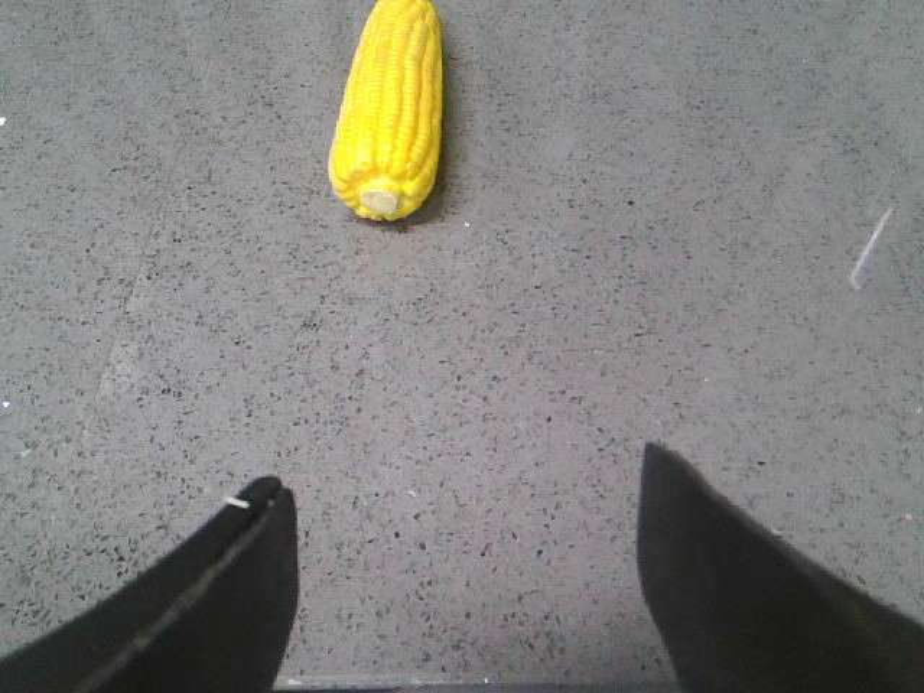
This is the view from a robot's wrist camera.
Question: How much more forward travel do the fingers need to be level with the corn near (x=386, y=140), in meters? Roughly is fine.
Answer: approx. 0.23 meters

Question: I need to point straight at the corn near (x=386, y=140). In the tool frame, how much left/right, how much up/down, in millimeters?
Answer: 37 millimeters left, 38 millimeters up

